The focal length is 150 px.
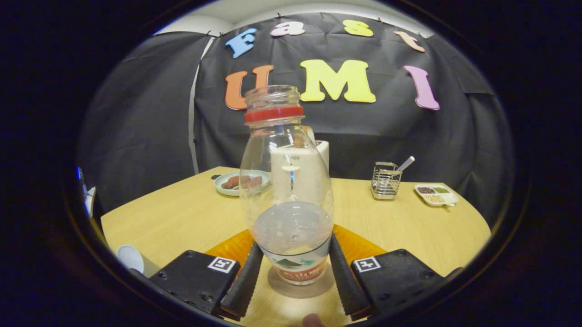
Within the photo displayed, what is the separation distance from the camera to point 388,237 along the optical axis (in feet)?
0.702

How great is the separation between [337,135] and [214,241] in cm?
57.9

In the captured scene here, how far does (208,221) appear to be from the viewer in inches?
11.51

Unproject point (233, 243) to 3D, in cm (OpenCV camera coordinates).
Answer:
(-5.0, 6.9, 9.9)

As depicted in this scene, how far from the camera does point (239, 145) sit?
2.521 feet

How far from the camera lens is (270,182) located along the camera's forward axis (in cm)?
8.1

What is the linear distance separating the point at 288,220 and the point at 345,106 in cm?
62.1

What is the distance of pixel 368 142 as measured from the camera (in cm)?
55.0

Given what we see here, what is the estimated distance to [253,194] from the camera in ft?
0.278

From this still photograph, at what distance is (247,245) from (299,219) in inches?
2.23

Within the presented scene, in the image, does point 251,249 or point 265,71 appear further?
point 265,71

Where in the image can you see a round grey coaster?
[302,289]

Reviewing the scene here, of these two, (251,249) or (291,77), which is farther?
(291,77)

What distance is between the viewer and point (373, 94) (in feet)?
1.660

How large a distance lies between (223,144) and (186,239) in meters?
0.703

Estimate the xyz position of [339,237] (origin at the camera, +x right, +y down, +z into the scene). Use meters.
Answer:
(0.038, 0.067, 0.111)

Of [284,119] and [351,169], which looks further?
[351,169]

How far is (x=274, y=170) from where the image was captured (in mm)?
80
